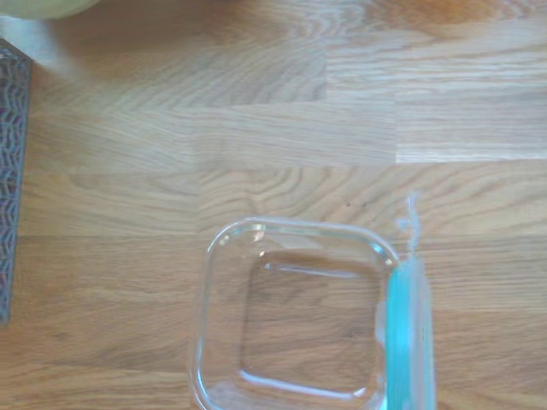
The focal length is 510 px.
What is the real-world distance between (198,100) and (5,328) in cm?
23.7

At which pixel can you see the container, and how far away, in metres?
(292, 313), 0.364 metres

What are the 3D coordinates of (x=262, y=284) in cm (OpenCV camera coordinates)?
(-1.3, 5.5, 37.2)

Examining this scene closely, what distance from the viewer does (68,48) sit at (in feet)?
1.443

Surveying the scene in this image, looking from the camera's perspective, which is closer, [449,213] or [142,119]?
[449,213]

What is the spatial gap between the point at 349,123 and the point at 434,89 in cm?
6.4

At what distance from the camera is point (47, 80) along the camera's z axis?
439 millimetres

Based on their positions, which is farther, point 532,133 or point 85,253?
point 85,253

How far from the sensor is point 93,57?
0.434m

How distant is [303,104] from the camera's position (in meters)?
0.388

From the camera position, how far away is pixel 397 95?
374 millimetres

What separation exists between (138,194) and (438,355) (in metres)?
0.250

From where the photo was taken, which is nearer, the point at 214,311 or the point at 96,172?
the point at 214,311

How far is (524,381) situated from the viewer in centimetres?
32.6

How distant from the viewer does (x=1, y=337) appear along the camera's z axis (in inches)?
16.12

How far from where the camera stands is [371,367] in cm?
34.7

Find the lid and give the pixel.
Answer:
(408,330)

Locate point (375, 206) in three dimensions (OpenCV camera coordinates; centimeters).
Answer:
(6.8, -0.2, 36.4)

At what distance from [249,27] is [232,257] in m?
0.182
